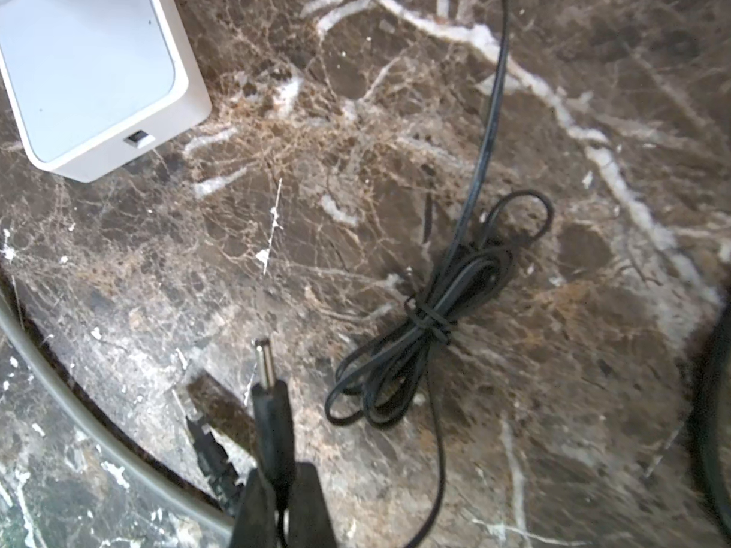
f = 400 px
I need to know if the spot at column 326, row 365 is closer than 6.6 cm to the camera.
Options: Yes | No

No

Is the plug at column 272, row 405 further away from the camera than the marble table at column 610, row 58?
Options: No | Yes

No

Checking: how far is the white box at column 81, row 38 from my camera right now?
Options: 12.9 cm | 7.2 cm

12.9 cm

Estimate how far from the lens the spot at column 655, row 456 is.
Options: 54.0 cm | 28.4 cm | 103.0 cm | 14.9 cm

14.9 cm

